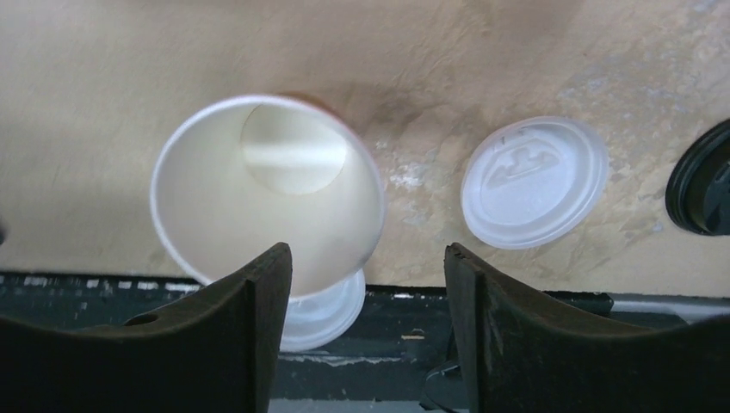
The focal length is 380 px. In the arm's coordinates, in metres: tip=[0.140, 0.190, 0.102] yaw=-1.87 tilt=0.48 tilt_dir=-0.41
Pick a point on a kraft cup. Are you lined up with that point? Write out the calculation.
Kraft cup: at (267, 176)
Spot straight below the gripper: (367, 244)
Offset right in the image ~ -0.059 m
Offset up in the image ~ 0.000 m
Image right, in the arm's axes = (cos(yaw), sin(yaw)) = (cos(-1.87), sin(-1.87)) = (-0.295, -0.956)
Image up, in the arm's axes = (-sin(yaw), cos(yaw)) = (0.956, -0.295)
Move = offset right * image right + offset up * image up = -0.059 * (-0.295, -0.956) + 0.000 * (0.956, -0.295) = (0.017, 0.056) m
Target = tip + move = (0.140, 0.190) + (0.017, 0.056) = (0.157, 0.246) m
Length of the move = sqrt(0.017**2 + 0.056**2) = 0.059 m
Lined up (within 0.02 m)? 0.059 >= 0.02, so no
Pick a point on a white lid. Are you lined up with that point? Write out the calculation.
White lid: at (533, 184)
Spot straight below the gripper: (367, 244)
Offset right in the image ~ 0.112 m
Offset up in the image ~ -0.008 m, ignoring height (the point only appears above the landing spot because of the viewpoint)
Image right, in the arm's axes = (cos(yaw), sin(yaw)) = (cos(-1.87), sin(-1.87)) = (-0.295, -0.956)
Image up, in the arm's axes = (-sin(yaw), cos(yaw)) = (0.956, -0.295)
Move = offset right * image right + offset up * image up = 0.112 * (-0.295, -0.956) + (-0.008) * (0.956, -0.295) = (-0.041, -0.105) m
Target = tip + move = (0.140, 0.190) + (-0.041, -0.105) = (0.099, 0.085) m
Length of the move = sqrt((-0.041)**2 + (-0.105)**2) = 0.113 m
Lined up (within 0.02 m)? 0.113 >= 0.02, so no
